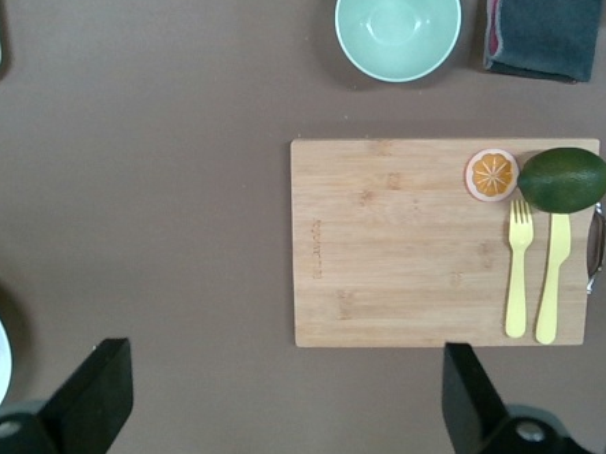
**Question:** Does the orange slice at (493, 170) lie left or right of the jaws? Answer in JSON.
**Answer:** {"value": "right"}

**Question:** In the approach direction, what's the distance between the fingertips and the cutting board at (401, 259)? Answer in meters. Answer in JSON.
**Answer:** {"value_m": 0.409}

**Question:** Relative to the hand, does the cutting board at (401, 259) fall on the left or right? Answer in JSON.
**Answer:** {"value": "right"}

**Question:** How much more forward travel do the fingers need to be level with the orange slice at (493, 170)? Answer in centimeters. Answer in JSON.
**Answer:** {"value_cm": 39.8}

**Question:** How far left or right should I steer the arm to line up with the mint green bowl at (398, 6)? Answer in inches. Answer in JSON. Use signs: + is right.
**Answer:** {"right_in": 3.4}

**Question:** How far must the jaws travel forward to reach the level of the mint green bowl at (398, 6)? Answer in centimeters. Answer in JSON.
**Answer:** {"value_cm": 39.7}

